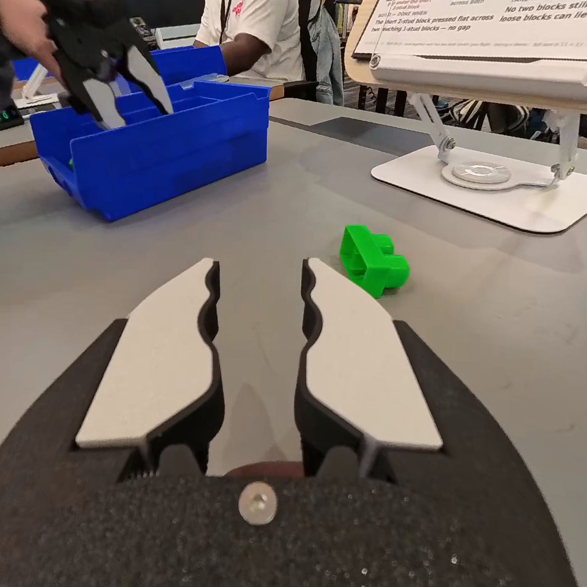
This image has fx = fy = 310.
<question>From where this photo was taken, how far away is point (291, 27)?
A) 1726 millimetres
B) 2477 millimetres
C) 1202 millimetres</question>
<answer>C</answer>
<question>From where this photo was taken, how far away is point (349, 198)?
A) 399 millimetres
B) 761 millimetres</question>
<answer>A</answer>
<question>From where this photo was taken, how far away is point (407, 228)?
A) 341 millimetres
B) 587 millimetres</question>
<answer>A</answer>
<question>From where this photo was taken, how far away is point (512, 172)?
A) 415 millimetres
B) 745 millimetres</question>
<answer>A</answer>
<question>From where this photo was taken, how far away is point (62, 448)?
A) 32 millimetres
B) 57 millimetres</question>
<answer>B</answer>
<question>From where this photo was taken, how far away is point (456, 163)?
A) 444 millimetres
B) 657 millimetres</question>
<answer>A</answer>
